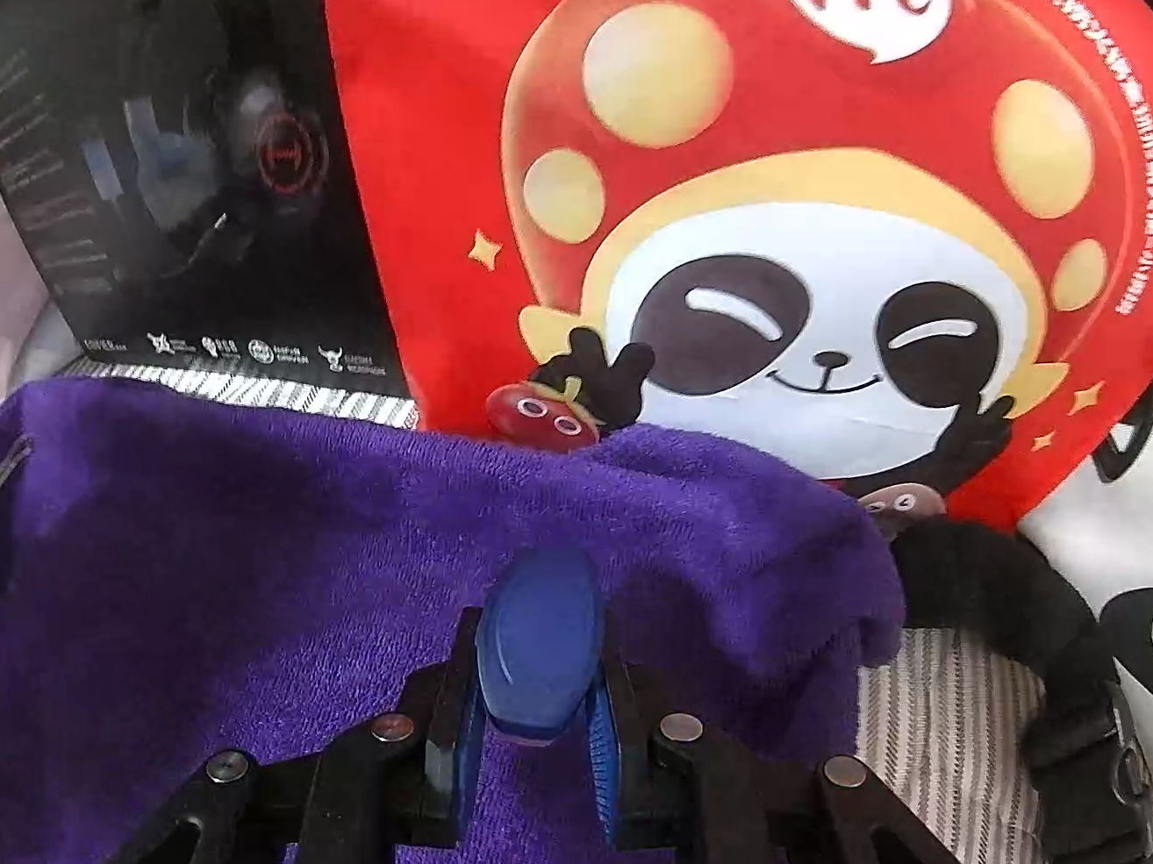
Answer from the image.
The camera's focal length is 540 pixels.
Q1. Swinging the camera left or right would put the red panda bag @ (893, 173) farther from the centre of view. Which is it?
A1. Left

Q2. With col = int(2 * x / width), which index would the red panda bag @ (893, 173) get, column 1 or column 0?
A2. Column 1

